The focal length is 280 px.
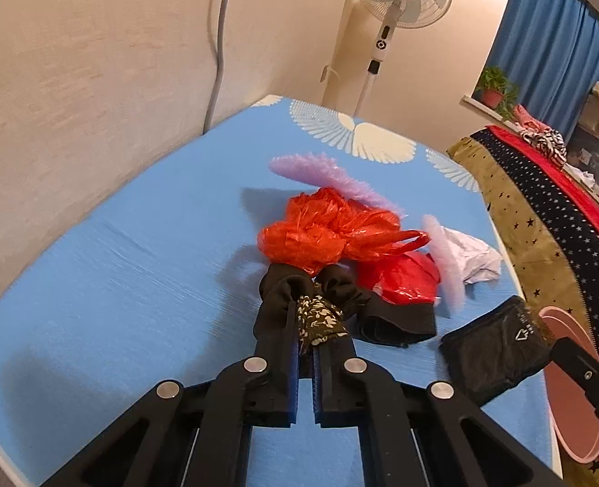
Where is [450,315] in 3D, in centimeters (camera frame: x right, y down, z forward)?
(13.8, 6.6, 22.6)

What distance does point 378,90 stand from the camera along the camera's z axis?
1.321 meters

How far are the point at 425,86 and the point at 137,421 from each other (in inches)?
65.33

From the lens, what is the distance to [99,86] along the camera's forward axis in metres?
0.156

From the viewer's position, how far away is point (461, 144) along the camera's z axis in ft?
3.467

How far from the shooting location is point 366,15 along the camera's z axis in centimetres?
108.2

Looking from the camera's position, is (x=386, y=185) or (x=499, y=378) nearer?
(x=499, y=378)

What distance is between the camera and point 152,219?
0.218 meters

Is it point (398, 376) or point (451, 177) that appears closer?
point (398, 376)

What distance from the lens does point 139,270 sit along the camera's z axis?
0.590ft

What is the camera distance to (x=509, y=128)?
47.59 inches

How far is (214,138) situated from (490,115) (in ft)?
5.354

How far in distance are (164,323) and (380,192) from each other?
30.2 centimetres

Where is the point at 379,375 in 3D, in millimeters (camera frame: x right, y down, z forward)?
(22, 36, 69)

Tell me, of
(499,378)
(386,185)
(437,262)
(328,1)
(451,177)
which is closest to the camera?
(499,378)

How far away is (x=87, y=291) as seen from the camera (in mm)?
152

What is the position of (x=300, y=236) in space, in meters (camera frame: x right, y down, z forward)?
(0.000, -0.005, 0.199)

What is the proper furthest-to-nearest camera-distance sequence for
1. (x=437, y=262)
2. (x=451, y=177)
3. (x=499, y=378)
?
(x=451, y=177) > (x=437, y=262) > (x=499, y=378)

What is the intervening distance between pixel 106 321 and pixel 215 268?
0.090 meters

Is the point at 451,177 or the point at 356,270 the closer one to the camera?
the point at 356,270

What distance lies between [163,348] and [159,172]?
19.1cm

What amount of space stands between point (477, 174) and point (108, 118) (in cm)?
108.4

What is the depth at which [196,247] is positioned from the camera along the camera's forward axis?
21.2 cm
